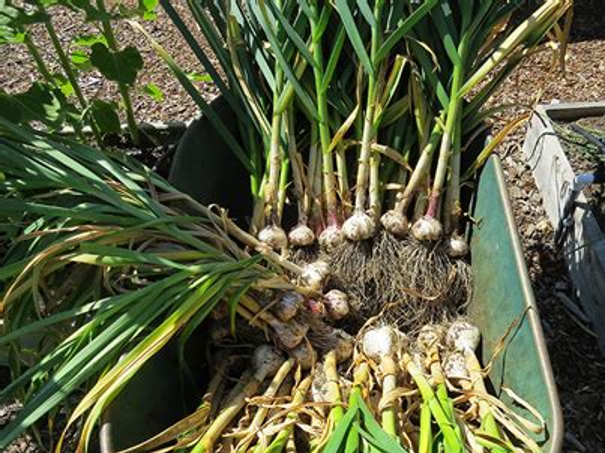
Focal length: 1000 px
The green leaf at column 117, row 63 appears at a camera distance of 195.9 cm.
